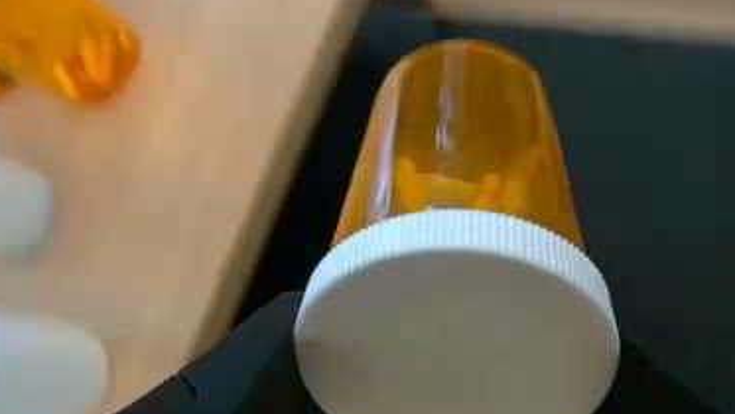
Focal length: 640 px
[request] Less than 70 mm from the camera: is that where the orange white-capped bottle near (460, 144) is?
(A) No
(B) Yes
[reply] A
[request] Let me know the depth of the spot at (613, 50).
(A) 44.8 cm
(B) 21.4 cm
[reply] B
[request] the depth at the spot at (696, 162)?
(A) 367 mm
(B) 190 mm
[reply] B
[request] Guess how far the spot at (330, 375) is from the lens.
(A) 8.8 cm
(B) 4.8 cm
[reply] A
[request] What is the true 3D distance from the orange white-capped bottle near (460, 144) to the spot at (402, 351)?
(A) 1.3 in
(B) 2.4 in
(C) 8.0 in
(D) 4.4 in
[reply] A
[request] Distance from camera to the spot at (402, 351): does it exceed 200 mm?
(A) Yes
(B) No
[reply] B
